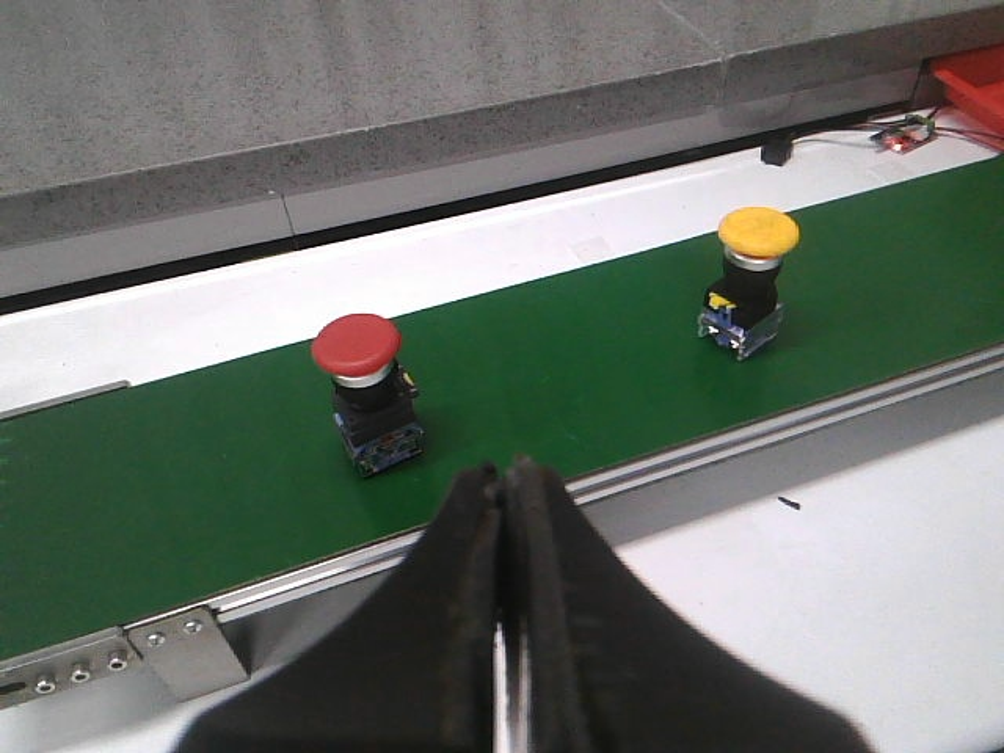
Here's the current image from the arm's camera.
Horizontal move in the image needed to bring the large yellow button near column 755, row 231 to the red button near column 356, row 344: left.
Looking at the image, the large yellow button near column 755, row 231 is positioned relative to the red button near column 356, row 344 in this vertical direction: up.
